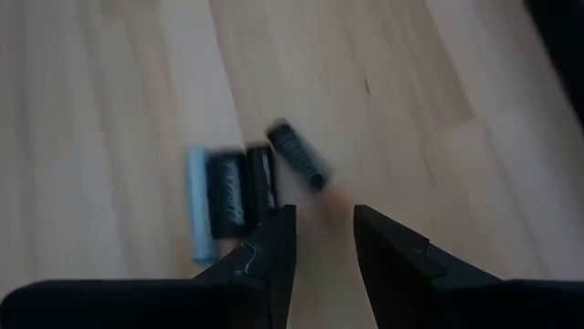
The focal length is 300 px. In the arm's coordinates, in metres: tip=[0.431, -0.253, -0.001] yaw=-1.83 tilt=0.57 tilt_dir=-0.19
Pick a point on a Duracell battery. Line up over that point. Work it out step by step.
Duracell battery: pixel (265, 206)
Going straight down, the gripper lands at: (322, 217)
Error right in the image ≈ -0.020 m
Error up in the image ≈ 0.003 m
Image right, in the arm's axes = (cos(yaw), sin(yaw)) = (cos(-1.83), sin(-1.83)) = (-0.256, -0.967)
Image up, in the arm's axes = (-sin(yaw), cos(yaw)) = (0.967, -0.256)
Move = error right * image right + error up * image up = -0.020 * (-0.256, -0.967) + 0.003 * (0.967, -0.256) = (0.008, 0.019) m
New position = tip + move = (0.431, -0.253) + (0.008, 0.019) = (0.439, -0.234) m
Distance to move = sqrt(0.008^2 + 0.019^2) = 0.021 m
Lined up to begin with (within 0.02 m)? 0.021 >= 0.02, so no
